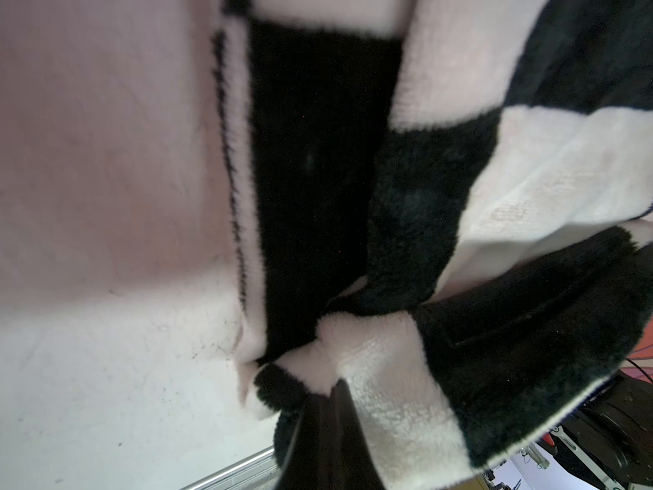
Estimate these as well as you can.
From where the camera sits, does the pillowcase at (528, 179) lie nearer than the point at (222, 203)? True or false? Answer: false
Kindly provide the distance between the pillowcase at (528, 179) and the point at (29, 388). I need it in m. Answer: roughly 0.178 meters
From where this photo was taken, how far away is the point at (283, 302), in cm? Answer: roughly 9.2 centimeters
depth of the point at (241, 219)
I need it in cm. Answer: roughly 7.3 centimeters
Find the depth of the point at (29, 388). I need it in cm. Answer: roughly 8.5 centimeters
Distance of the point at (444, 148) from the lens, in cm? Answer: roughly 6.9 centimeters
